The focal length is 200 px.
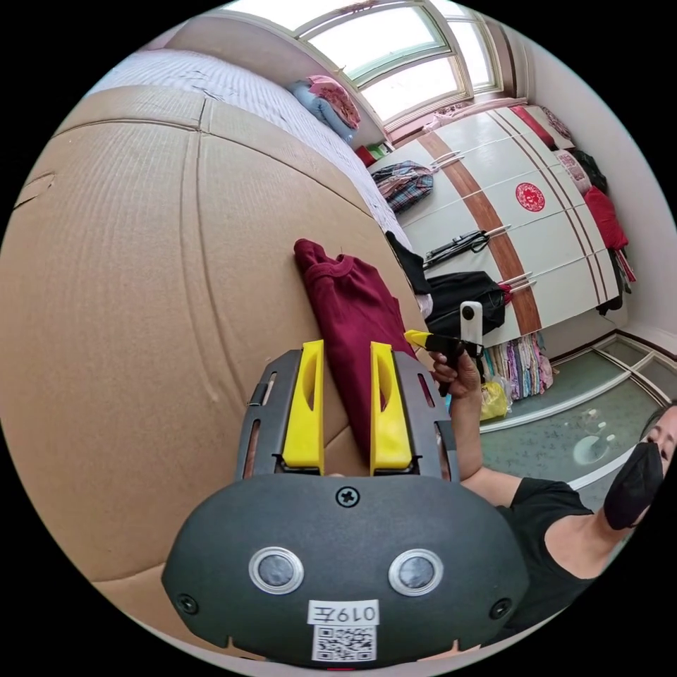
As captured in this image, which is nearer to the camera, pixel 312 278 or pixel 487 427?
pixel 312 278

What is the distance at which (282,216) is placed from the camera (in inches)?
13.44

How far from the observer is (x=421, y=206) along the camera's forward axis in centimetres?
241.0

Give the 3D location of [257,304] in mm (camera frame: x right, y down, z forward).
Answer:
(-119, -55, 255)

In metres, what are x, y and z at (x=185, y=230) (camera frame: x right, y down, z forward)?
(-0.221, -0.159, 0.194)

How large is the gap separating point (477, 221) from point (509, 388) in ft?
7.859

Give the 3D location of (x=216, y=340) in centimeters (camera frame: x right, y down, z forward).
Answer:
(-14.5, -0.5, 20.0)

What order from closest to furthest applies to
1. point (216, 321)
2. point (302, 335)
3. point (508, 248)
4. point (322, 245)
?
point (216, 321)
point (302, 335)
point (322, 245)
point (508, 248)

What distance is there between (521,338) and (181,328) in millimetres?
3366

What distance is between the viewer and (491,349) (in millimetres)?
2383

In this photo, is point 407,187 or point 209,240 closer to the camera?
point 209,240

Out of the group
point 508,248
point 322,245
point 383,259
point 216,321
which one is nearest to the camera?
point 216,321

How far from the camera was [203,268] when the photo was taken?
0.681 feet

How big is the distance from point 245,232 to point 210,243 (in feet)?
0.218

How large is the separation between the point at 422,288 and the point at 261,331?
1262 millimetres

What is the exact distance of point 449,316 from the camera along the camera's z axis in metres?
2.256

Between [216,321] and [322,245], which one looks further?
[322,245]

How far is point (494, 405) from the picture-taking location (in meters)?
2.104

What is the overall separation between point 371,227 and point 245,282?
0.717 metres

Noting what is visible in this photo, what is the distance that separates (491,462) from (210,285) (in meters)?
2.658

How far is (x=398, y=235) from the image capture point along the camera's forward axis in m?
1.384

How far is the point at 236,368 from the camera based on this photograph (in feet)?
0.670

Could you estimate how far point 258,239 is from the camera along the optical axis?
0.921ft
